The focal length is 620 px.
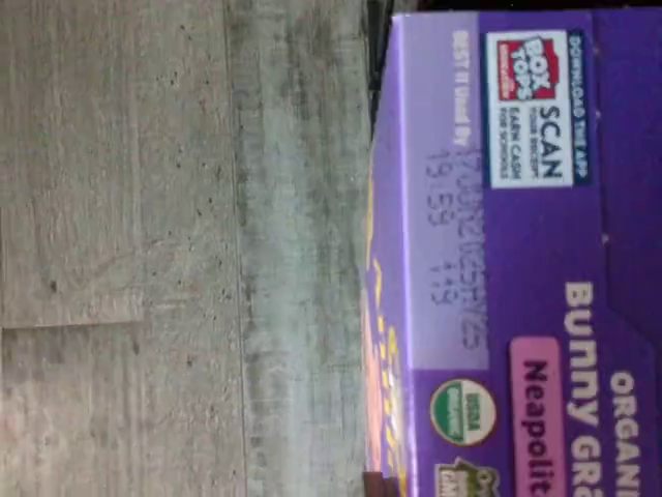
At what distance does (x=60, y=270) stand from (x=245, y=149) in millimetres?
133

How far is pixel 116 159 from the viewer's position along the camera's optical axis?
38.1cm

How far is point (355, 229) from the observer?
380mm

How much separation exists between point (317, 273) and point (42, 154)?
0.181m

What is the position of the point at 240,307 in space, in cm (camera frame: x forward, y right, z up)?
(37.6, -6.0, -2.8)

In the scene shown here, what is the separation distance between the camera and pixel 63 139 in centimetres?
38.2

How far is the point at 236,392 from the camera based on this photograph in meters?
0.373

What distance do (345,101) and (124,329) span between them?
192mm

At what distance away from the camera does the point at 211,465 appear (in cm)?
37.0

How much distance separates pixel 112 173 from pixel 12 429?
0.162 m

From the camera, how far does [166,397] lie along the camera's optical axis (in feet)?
1.220

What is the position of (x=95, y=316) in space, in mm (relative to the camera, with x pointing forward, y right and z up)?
(375, -146, -34)

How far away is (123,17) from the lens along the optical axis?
386 mm

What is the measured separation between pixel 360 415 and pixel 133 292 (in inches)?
6.09

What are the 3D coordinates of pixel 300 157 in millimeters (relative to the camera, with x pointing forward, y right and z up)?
(382, -24, 62)

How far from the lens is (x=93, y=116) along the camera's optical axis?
38.3 centimetres

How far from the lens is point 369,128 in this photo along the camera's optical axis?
38.4 centimetres

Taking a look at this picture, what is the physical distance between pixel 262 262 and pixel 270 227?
2.2 centimetres
